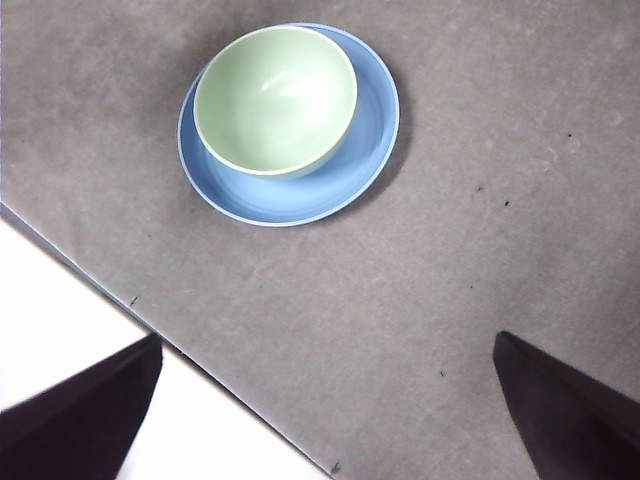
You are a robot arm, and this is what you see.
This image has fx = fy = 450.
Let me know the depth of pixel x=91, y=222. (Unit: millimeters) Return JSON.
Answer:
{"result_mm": 448}
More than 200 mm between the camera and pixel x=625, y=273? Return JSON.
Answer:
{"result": true}
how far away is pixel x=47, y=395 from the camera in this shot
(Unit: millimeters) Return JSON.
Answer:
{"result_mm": 88}
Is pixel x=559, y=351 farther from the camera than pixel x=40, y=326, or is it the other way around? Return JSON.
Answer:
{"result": "pixel x=40, y=326"}
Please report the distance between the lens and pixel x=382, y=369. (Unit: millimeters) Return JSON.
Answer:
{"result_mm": 368}
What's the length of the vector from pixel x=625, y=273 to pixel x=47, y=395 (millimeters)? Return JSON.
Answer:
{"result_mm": 398}
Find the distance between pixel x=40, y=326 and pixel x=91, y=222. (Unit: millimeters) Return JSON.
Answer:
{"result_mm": 107}
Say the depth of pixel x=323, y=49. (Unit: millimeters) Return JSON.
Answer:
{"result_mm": 392}
